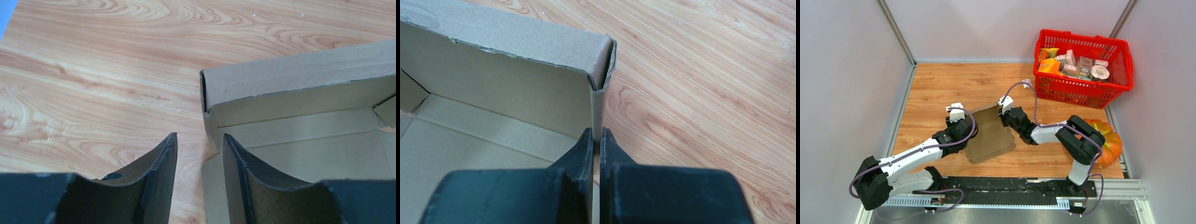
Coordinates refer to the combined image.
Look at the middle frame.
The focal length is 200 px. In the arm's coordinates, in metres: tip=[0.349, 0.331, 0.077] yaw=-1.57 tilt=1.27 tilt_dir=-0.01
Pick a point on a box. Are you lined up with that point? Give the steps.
Box: at (507, 93)
Going straight down, the gripper lands at: (587, 134)
Gap right in the image ~ -0.067 m
Gap up in the image ~ 0.037 m
Image right, in the arm's axes = (cos(yaw), sin(yaw)) = (cos(-1.57), sin(-1.57)) = (0.001, -1.000)
Image up, in the arm's axes = (-sin(yaw), cos(yaw)) = (1.000, 0.001)
Move = gap right * image right + gap up * image up = -0.067 * (0.001, -1.000) + 0.037 * (1.000, 0.001) = (0.037, 0.067) m
Target = tip + move = (0.349, 0.331) + (0.037, 0.067) = (0.386, 0.398) m
Length of the move = sqrt(0.037**2 + 0.067**2) = 0.077 m
Lined up (within 0.02 m)? 0.077 >= 0.02, so no
